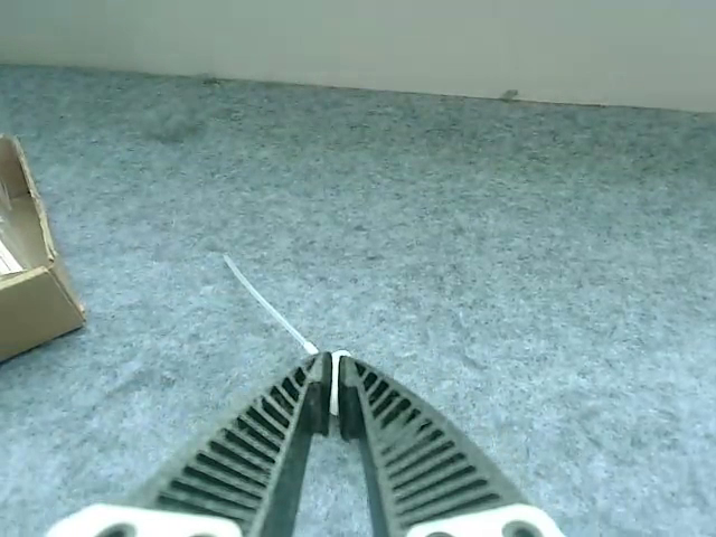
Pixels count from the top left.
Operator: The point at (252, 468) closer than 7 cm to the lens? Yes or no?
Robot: no
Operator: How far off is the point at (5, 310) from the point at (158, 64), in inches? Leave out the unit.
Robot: 13
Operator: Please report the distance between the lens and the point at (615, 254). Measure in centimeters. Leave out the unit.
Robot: 28
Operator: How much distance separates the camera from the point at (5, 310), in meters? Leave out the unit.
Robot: 0.22
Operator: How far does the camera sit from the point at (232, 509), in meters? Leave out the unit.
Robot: 0.08
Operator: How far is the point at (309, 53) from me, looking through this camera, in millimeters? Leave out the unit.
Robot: 428
